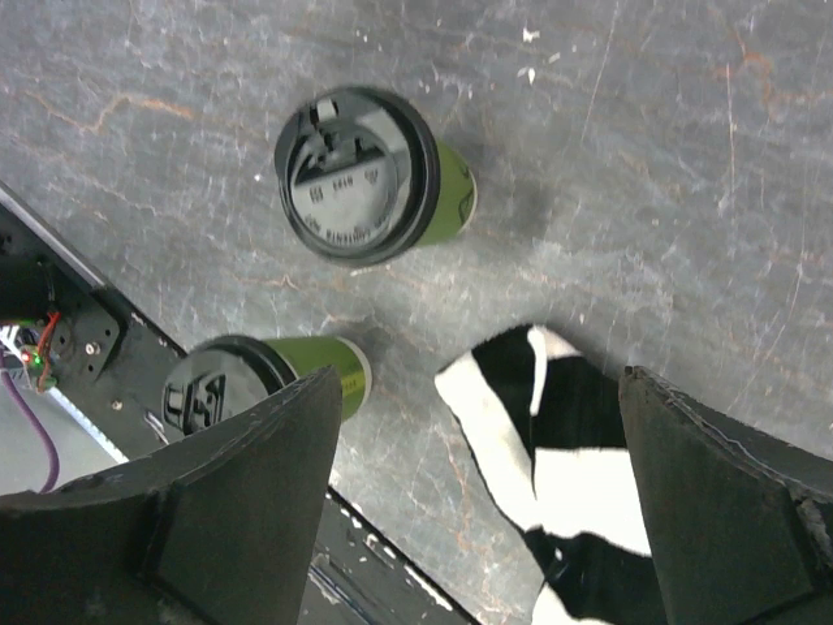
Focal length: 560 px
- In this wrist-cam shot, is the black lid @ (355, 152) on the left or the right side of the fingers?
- The lateral correction needed for the black lid @ (355, 152) is to the left.
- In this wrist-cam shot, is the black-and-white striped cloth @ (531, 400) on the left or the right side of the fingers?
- The lateral correction needed for the black-and-white striped cloth @ (531, 400) is to the right.
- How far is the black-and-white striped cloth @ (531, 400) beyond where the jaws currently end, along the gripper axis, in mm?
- The approach depth from the fingertips to the black-and-white striped cloth @ (531, 400) is about 95 millimetres.
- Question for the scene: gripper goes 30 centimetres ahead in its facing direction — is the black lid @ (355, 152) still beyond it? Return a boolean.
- False
